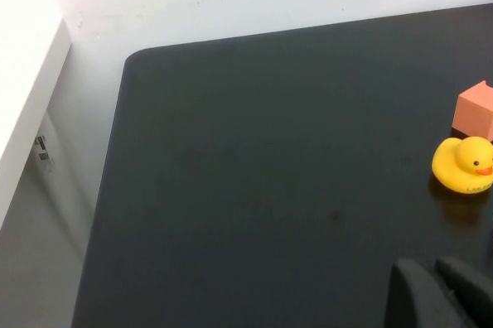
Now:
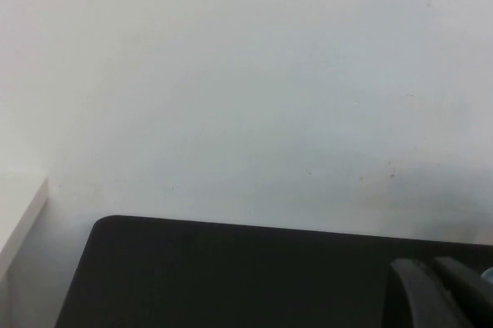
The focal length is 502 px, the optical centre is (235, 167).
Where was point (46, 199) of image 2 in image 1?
[70, 45]
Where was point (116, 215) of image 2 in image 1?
[145, 49]
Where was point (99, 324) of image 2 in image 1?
[150, 143]
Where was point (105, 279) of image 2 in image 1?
[147, 106]
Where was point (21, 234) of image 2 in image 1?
[51, 78]
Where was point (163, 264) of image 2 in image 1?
[204, 82]
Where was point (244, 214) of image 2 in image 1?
[282, 18]
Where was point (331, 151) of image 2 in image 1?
out of view
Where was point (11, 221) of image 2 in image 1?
[36, 65]
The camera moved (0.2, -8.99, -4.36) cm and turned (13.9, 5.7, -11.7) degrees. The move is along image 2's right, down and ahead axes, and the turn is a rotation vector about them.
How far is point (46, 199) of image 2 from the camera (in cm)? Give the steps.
Same point in image 1: (70, 45)
Lens distortion: small
With the camera's turn undone = (70, 45) rotated by (-13.9, -5.7, 11.7) degrees = (36, 131)
Disparity in y = 131 - 199 = -68 px
Pixels from centre = 131 - 167 = -36 px
Depth = (focal length × move down - pixels from centre × move ahead) / disparity = (502 × (-8.99) - (-36) × (-4.36)) / (-68) = (-4512.98 - 156.96) / (-68) = -4669.94 / (-68) = 68.7 cm
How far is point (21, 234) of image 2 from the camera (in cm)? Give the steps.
Same point in image 1: (51, 78)
Lens distortion: small
With the camera's turn undone = (51, 78) rotated by (-13.9, -5.7, 11.7) degrees = (7, 158)
Disparity in y = 158 - 234 = -76 px
Pixels from centre = 158 - 167 = -9 px
Depth = (focal length × move down - pixels from centre × move ahead) / disparity = (502 × (-8.99) - (-9) × (-4.36)) / (-76) = (-4512.98 - 39.24) / (-76) = -4552.22 / (-76) = 59.9 cm
